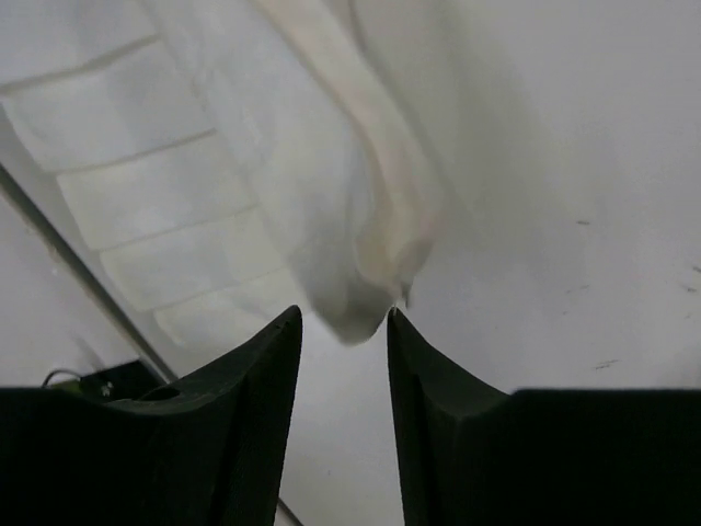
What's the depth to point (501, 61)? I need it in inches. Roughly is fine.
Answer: The camera is 9in from point (501, 61).
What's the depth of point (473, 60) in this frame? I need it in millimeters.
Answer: It's roughly 220mm from the lens.
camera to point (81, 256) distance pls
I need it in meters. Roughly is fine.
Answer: About 0.32m from the camera.
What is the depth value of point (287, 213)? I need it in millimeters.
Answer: Roughly 278mm.
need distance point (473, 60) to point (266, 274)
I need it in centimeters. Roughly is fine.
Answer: Best guess: 19cm.
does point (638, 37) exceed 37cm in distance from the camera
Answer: No
